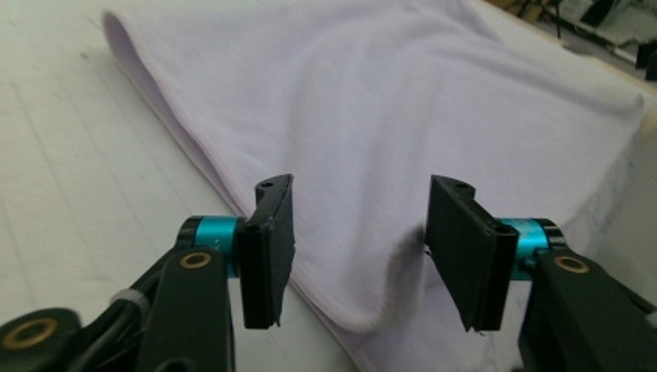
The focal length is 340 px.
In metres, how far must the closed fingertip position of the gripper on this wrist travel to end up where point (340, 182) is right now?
0.060

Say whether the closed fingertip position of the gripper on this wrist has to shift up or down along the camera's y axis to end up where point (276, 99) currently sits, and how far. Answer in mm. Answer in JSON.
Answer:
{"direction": "up", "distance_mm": 59}

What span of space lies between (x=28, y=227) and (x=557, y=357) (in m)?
0.177

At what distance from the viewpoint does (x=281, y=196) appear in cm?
8.8

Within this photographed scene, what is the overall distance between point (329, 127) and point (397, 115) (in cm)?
5.2

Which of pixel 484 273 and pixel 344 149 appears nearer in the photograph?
pixel 484 273

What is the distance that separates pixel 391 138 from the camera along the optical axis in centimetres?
20.2

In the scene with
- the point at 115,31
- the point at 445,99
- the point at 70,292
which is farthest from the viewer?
the point at 445,99

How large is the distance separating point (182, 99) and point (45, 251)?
0.096 m

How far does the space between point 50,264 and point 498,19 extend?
528 millimetres

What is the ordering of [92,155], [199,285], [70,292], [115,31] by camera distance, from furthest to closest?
[115,31] → [92,155] → [70,292] → [199,285]

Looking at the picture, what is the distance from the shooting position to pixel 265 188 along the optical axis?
0.093 m

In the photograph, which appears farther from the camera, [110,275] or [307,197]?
[307,197]

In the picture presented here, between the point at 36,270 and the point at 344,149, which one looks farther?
the point at 344,149

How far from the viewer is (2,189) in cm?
14.0

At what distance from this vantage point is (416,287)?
0.424ft

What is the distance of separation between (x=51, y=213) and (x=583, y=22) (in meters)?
3.521

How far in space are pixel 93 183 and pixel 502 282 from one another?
166mm

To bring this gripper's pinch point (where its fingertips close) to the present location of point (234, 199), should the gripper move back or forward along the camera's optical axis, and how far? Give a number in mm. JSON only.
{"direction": "forward", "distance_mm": 35}

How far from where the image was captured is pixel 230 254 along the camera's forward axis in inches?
2.97

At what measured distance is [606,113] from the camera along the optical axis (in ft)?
0.970

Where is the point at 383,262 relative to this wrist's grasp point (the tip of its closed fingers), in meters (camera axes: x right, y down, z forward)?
(0.013, 0.024, 0.023)

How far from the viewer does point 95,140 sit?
0.168 metres

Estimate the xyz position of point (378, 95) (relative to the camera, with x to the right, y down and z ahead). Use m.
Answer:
(0.034, -0.061, 0.226)

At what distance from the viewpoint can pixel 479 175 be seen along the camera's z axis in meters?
0.203

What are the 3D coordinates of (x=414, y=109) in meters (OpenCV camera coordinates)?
(0.058, -0.052, 0.228)

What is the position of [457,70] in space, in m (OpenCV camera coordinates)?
(0.106, -0.095, 0.276)
